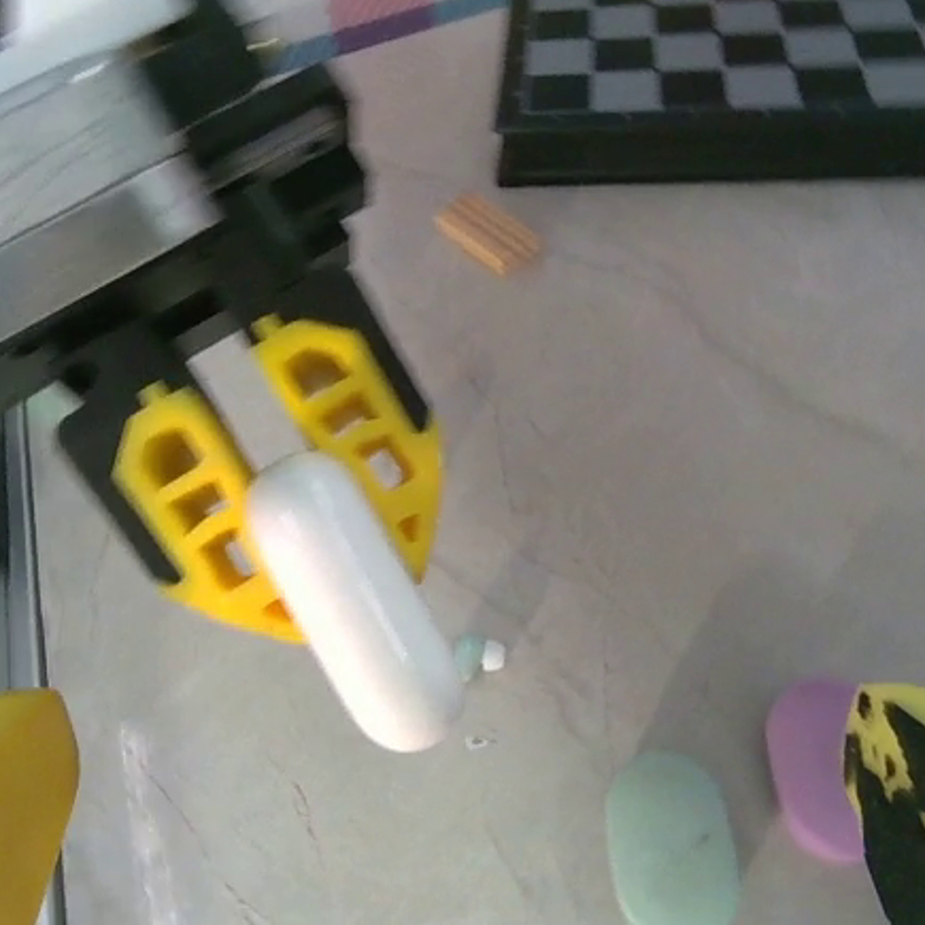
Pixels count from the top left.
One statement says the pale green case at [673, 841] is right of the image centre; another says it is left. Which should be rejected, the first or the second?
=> The second.
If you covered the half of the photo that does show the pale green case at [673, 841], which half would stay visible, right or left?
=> Left.
